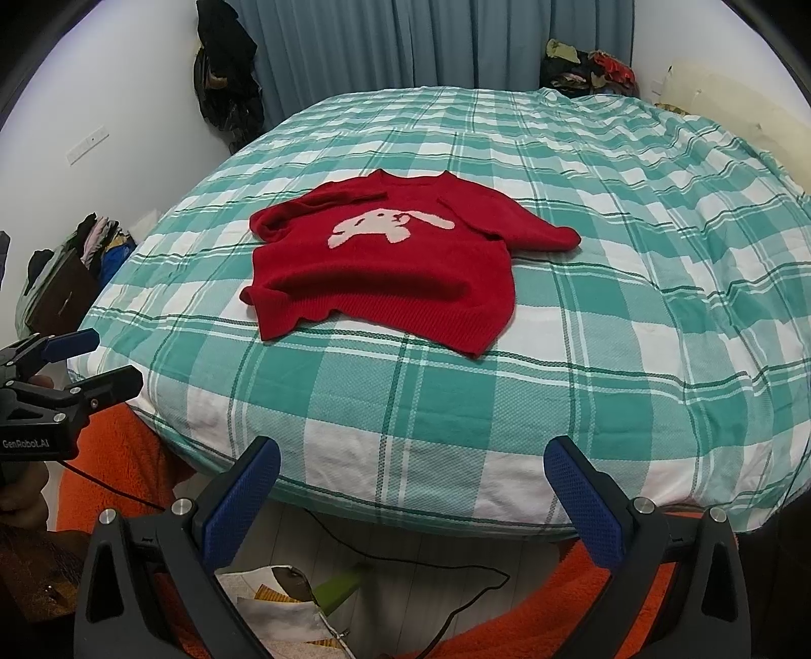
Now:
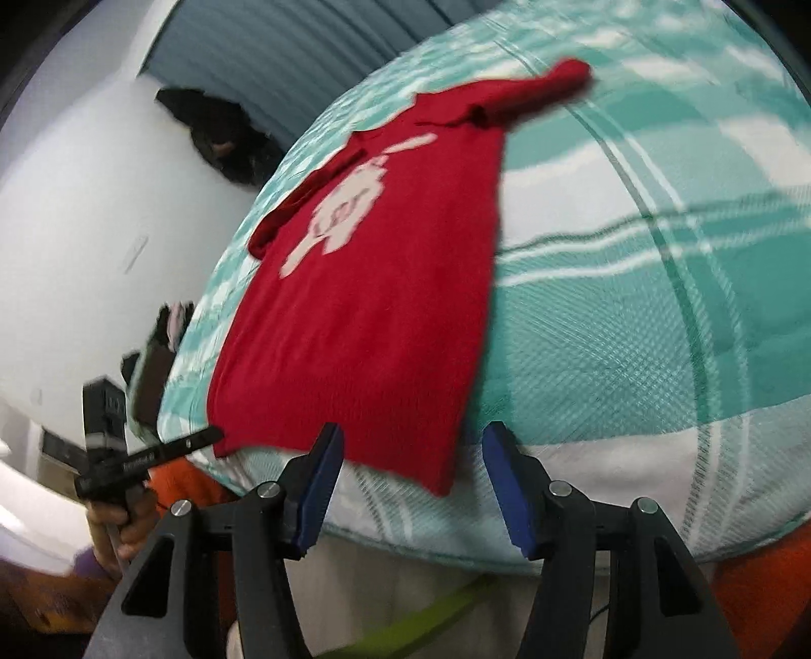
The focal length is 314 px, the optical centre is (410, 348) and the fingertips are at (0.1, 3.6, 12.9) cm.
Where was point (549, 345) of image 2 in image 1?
[511, 411]
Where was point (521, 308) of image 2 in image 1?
[501, 389]
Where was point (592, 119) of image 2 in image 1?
[562, 284]
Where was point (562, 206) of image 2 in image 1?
[528, 340]
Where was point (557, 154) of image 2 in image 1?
[534, 303]
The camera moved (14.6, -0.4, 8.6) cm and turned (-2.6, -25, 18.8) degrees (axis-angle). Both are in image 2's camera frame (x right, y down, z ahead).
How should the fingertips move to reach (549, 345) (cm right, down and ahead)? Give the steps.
In image 1: (511, 411)
Lens distortion: small
Without the rotation = (511, 411) rotated by (2.6, 25, -18.8) degrees = (717, 340)
Parallax in x = 717 - 549 = 168 px
Pixels from centre = 717 - 410 = 307 px
Depth = (focal length * move right - pixels from centre * move ahead) / parallax = (314 * 14.6 - 307 * 8.6) / 168 = (4584.4 - 2640.2) / 168 = 1944.2 / 168 = 11.6 cm
Right of the camera ~ 5.5 cm
Down from the camera ~ -0.1 cm
Offset = (right, down, depth) - fingertips = (5.5, -0.1, 11.6) - (0.1, 3.6, 12.9) = (5.4, -3.7, -1.3) cm
Between the fingers? no
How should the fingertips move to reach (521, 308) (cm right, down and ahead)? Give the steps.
In image 1: (501, 389)
Lens distortion: small
Without the rotation = (501, 389) rotated by (2.6, 25, -18.8) degrees = (691, 317)
Parallax in x = 691 - 521 = 170 px
Pixels from centre = 691 - 410 = 281 px
Depth = (focal length * move right - pixels from centre * move ahead) / parallax = (314 * 14.6 - 281 * 8.6) / 170 = (4584.4 - 2416.6) / 170 = 2167.8 / 170 = 12.8 cm
Right of the camera ~ 4.7 cm
Down from the camera ~ -1.7 cm
Offset = (right, down, depth) - fingertips = (4.7, -1.7, 12.8) - (0.1, 3.6, 12.9) = (4.6, -5.3, -0.1) cm
Between the fingers? no
